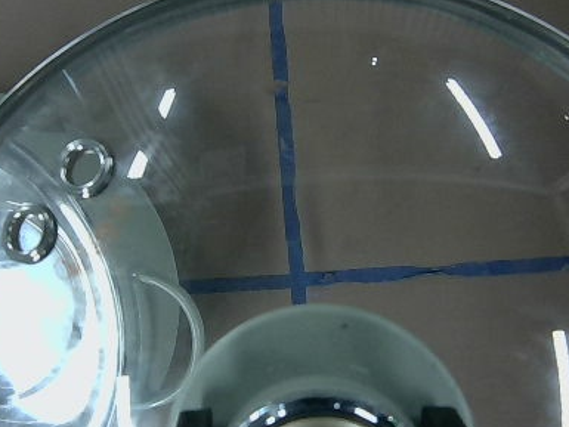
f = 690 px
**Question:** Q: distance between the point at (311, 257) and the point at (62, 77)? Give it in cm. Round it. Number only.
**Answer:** 28

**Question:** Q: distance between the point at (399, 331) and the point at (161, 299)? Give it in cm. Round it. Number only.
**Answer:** 25

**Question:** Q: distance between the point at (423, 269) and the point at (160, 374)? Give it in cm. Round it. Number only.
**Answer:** 18

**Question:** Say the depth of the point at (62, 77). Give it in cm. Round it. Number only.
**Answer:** 20

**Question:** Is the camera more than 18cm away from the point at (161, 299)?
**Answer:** yes

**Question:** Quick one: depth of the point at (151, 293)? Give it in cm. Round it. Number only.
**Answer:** 38

